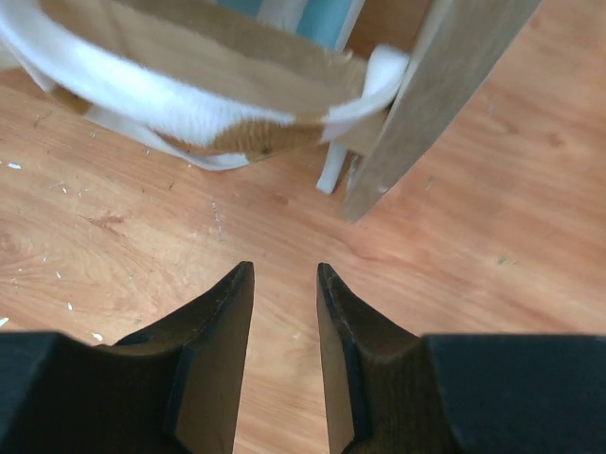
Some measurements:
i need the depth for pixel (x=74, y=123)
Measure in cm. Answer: 24.2 centimeters
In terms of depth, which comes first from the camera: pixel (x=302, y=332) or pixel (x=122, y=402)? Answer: pixel (x=122, y=402)
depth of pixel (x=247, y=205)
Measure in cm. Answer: 23.4 centimeters
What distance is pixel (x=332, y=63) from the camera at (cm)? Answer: 12.1 centimeters
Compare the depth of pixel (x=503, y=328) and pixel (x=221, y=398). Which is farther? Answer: pixel (x=503, y=328)
